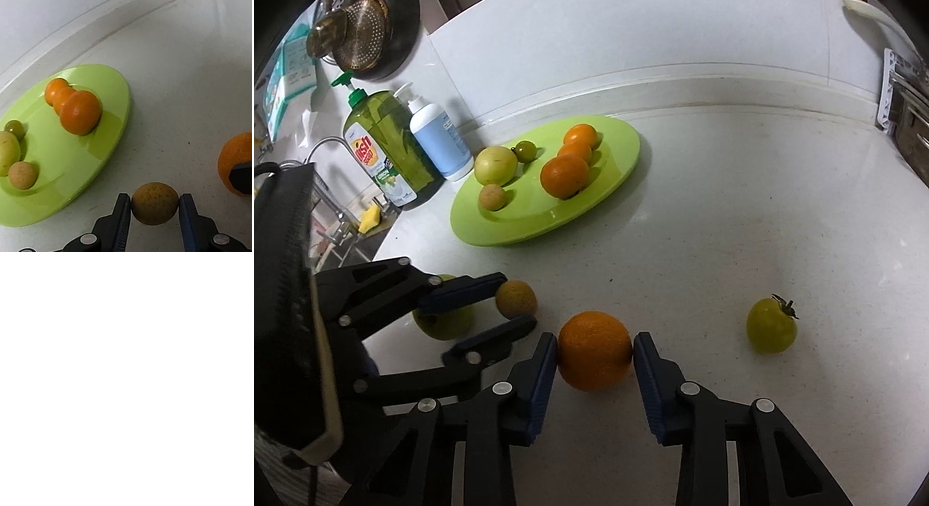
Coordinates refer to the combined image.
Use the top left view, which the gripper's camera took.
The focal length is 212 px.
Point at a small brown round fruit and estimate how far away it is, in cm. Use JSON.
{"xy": [154, 203], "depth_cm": 11.4}
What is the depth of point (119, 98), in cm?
20.2
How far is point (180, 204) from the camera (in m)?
0.116
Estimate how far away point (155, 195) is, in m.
0.115
